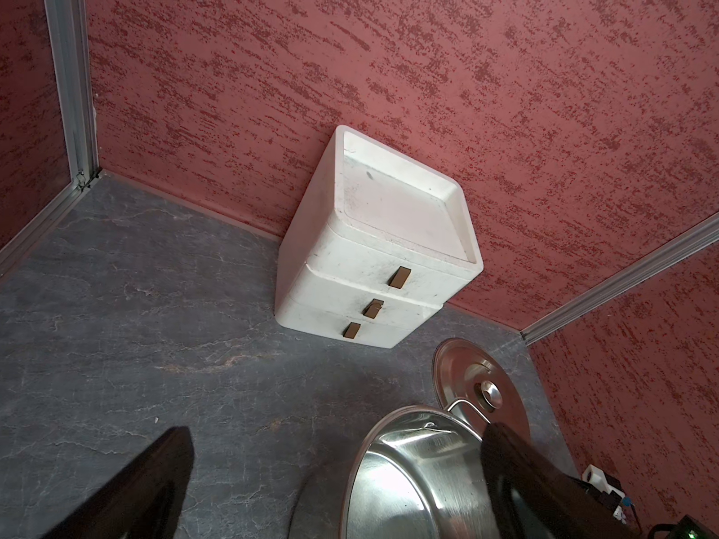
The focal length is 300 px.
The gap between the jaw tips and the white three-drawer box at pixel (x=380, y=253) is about 34.2 centimeters.
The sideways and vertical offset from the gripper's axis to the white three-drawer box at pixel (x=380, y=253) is 6.1 centimeters right and 8.7 centimeters down.
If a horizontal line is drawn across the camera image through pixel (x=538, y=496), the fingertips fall above it.
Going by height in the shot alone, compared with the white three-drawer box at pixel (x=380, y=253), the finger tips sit lower.
